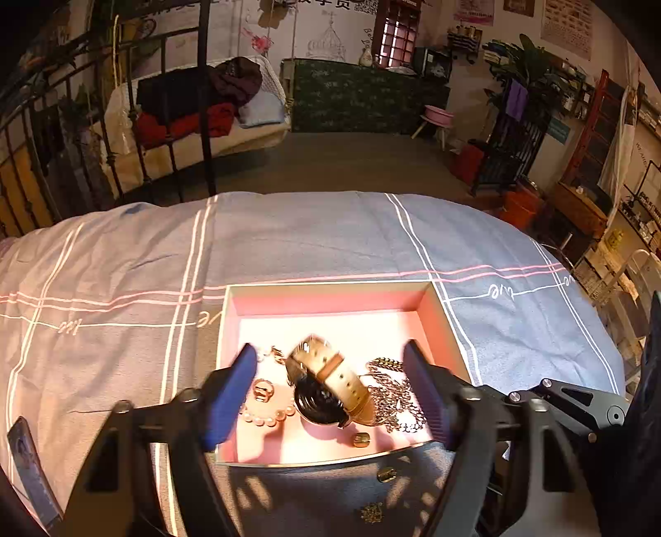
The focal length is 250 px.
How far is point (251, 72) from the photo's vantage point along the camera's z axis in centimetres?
117.5

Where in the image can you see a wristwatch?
(326, 384)

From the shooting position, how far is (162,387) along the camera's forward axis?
0.626 feet

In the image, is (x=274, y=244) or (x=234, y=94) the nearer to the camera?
(x=274, y=244)

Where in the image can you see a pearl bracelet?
(269, 420)

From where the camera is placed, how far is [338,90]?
1.884 m

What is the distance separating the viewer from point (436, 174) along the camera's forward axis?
1811 mm

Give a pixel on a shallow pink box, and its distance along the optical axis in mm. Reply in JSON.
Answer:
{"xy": [331, 302], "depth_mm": 248}

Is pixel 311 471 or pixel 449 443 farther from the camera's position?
pixel 311 471

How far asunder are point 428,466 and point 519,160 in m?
2.630

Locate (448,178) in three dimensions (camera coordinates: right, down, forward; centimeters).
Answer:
(96.9, -81.8, 180.8)

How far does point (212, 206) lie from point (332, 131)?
2.270 meters

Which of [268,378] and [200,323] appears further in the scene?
[200,323]

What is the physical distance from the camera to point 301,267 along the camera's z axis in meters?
0.304

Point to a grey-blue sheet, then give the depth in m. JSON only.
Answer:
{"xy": [289, 236], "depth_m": 0.336}

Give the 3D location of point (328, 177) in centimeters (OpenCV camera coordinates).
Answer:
(-1.4, -64.8, 154.2)

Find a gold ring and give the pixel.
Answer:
[262,389]

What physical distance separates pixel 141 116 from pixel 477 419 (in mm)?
1599

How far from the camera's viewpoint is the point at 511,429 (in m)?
0.064

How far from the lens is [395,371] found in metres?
0.225

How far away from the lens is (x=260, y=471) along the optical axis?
0.152 metres

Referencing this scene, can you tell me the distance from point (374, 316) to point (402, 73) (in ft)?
9.771
